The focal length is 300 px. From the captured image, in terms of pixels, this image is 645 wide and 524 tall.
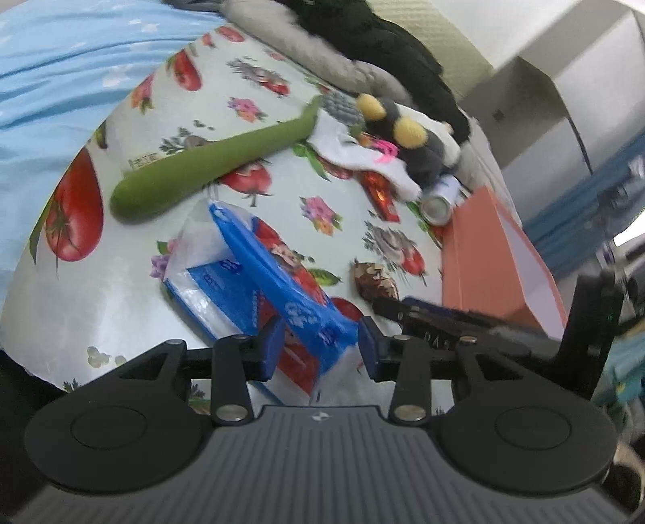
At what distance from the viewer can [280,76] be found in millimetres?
490

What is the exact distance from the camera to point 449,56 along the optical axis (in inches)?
64.50

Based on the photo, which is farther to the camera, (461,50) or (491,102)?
(491,102)

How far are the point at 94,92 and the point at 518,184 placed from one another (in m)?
2.54

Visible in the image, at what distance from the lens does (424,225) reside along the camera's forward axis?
0.52 metres

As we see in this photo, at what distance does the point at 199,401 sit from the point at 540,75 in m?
2.40

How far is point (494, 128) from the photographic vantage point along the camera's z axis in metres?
2.05

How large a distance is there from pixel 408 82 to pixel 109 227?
0.74 meters

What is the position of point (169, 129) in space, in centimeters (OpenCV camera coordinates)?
(-15.7, -12.8, 26.3)

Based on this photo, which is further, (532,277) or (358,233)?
(532,277)

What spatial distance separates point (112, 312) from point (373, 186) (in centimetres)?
38.8

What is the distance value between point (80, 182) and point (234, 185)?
0.16 m

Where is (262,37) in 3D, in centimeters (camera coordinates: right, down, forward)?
(-13.7, -49.6, 55.0)

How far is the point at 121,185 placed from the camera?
0.18 meters

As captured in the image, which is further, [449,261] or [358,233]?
[449,261]

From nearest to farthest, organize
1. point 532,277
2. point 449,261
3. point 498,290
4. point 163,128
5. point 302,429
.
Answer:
point 302,429, point 163,128, point 498,290, point 449,261, point 532,277

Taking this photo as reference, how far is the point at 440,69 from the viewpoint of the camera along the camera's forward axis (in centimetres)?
93.7

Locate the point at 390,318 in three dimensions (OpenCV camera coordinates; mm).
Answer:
(58, 54, 248)

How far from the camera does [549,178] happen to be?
6.213 feet

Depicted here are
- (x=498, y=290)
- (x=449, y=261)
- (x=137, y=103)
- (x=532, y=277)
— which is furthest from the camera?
(x=532, y=277)

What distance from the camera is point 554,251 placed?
6.481 ft

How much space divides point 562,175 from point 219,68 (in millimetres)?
2624

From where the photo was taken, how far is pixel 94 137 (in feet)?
0.48
